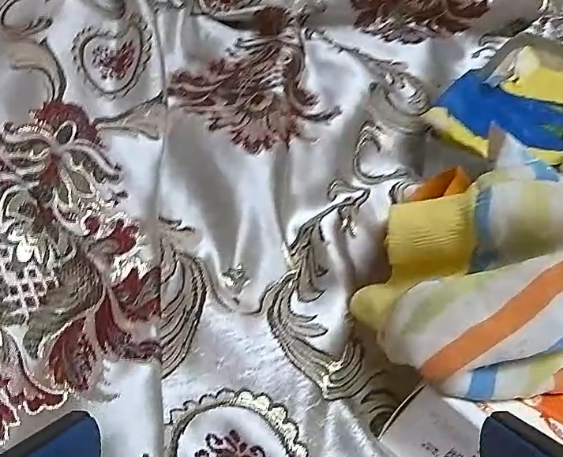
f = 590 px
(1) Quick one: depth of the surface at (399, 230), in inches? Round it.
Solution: 10
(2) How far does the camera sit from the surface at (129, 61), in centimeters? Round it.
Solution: 37
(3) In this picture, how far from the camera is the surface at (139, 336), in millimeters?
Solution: 246
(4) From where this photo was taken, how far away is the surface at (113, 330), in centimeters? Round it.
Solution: 24
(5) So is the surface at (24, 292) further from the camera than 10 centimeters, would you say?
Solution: Yes.
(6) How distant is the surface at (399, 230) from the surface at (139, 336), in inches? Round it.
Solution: 5
